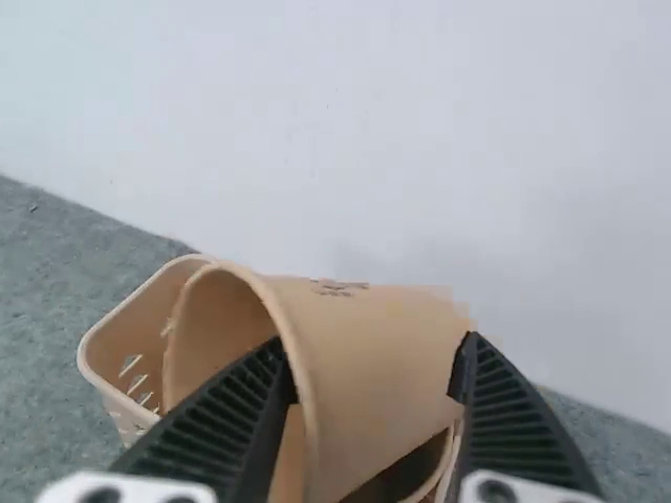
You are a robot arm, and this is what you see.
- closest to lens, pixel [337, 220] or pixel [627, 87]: pixel [627, 87]
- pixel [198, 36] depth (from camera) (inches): 13
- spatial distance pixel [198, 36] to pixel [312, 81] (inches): 3
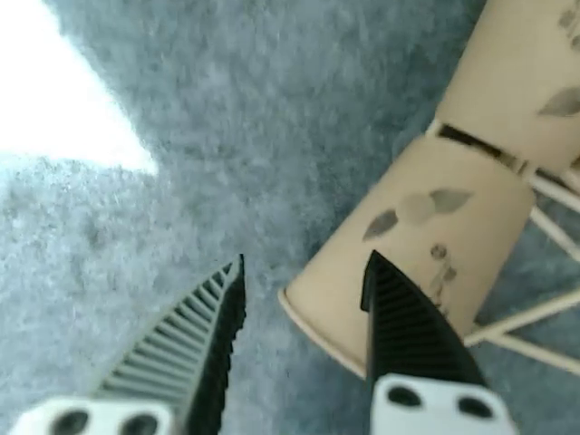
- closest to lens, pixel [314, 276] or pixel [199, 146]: pixel [314, 276]
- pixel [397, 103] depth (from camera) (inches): 7
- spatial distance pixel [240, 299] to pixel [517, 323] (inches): 6
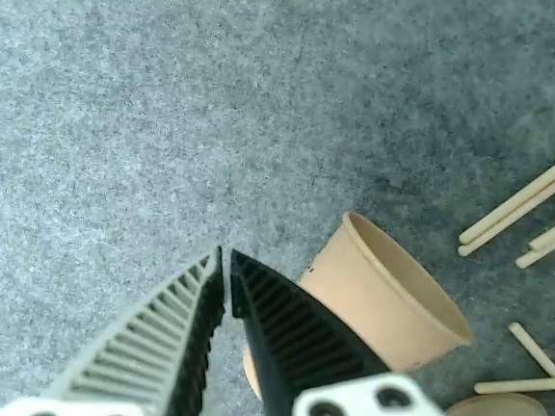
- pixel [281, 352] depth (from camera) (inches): 4
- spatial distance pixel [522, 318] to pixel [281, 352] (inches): 7
